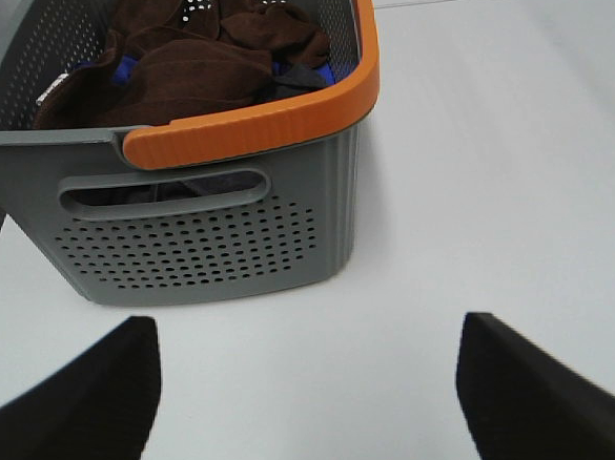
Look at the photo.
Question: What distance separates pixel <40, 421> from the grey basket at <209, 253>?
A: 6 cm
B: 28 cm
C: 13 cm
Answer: B

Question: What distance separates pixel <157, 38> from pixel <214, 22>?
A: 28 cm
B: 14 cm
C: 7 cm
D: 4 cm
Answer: C

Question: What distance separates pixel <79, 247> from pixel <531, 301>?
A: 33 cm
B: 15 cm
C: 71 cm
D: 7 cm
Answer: A

